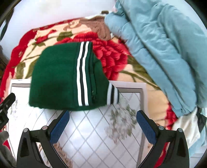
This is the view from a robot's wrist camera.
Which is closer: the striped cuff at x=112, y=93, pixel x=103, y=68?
Looks like the striped cuff at x=112, y=93.
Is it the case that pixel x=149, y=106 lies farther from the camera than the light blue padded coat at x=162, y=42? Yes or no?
Yes.
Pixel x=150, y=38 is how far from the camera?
About 9.8 inches from the camera.
